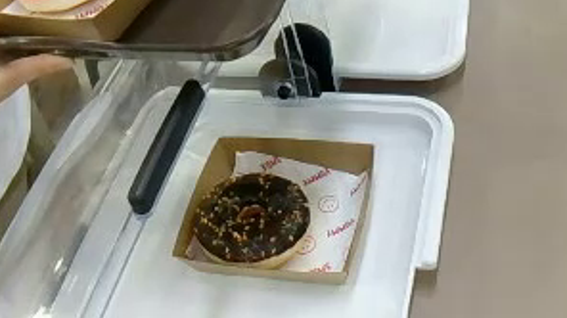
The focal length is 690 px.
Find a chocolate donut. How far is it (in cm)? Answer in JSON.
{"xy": [253, 223], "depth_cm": 54.5}
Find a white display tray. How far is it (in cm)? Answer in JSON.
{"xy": [393, 12], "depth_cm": 74.8}
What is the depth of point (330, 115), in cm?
63.0
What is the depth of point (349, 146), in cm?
59.2
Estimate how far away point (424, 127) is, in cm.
61.2
